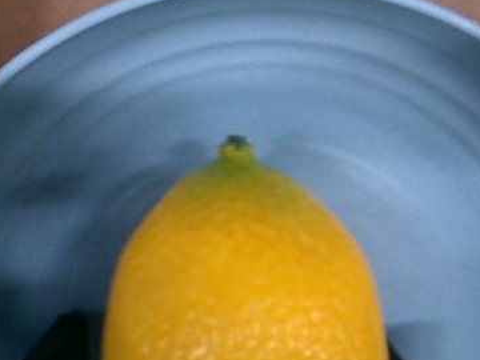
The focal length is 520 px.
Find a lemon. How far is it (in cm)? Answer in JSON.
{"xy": [244, 344], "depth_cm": 8.6}
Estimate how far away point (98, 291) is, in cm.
14.6
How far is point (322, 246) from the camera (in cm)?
9.7
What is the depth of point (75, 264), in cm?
14.4
